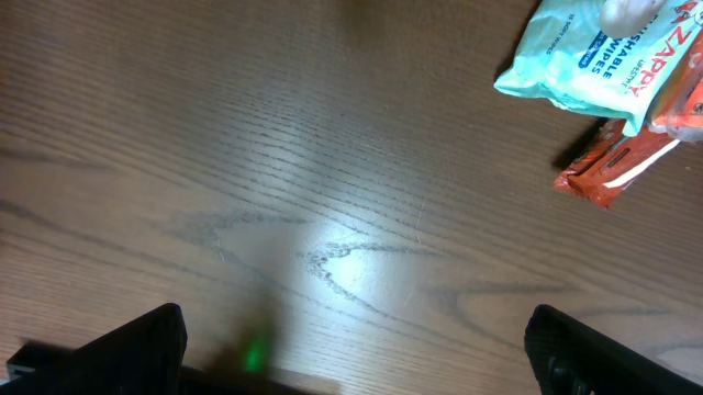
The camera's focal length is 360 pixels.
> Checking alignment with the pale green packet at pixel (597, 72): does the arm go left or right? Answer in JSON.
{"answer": "right"}
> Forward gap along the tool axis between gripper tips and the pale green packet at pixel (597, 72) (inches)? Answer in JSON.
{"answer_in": 4.9}
